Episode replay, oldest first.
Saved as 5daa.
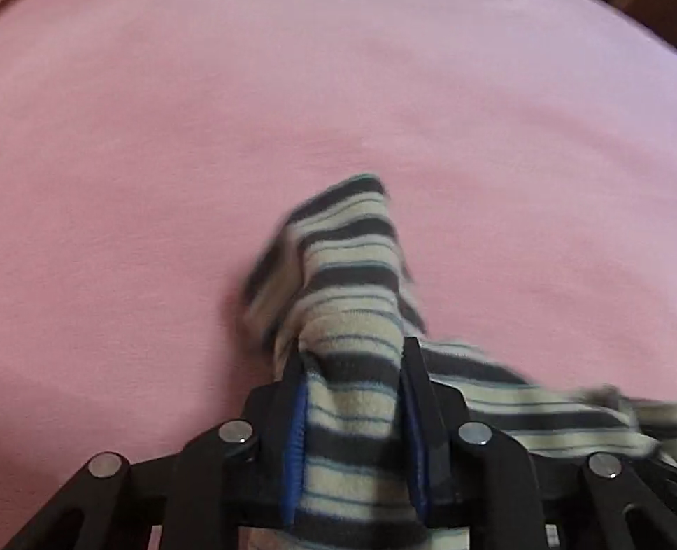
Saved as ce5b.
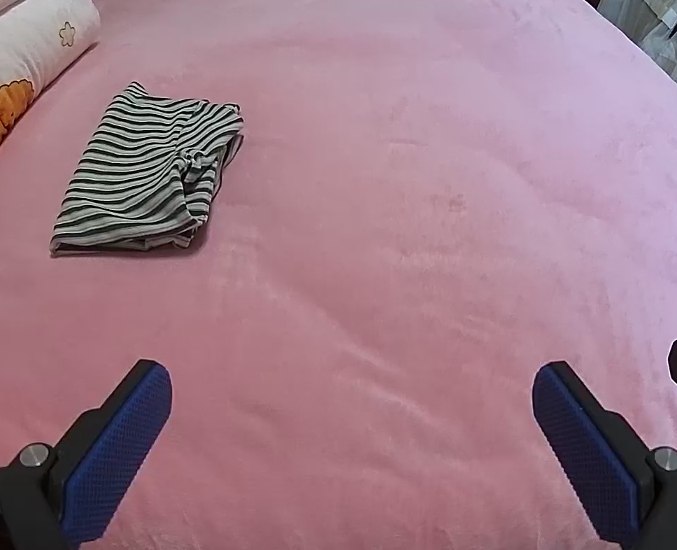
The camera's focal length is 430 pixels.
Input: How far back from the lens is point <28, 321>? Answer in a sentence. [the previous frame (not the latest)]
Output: Its depth is about 6.2 inches.
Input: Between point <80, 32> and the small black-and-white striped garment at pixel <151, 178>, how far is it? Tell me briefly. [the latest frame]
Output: roughly 25.5 inches
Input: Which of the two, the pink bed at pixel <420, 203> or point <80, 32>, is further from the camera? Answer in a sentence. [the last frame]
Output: It would be point <80, 32>.
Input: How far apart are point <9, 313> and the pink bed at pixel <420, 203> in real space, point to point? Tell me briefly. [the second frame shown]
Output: Looks like 19.6 inches.
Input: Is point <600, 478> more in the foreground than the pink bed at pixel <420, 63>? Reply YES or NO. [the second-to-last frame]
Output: YES.
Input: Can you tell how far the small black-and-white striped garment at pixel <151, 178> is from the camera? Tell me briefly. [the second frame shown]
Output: 17.8 inches.
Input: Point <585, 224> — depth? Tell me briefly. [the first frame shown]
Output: Roughly 12.3 inches from the viewpoint.
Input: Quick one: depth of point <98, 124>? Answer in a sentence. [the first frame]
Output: It's 8.8 inches away.
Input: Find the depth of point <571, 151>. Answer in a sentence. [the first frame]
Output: I'd estimate 14.7 inches.
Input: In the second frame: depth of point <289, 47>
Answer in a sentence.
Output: It's 29.7 inches away.
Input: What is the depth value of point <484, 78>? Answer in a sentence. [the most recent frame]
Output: It's roughly 26.4 inches from the lens.
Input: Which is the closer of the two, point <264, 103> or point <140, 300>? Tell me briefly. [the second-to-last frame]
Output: Point <140, 300>, I think.
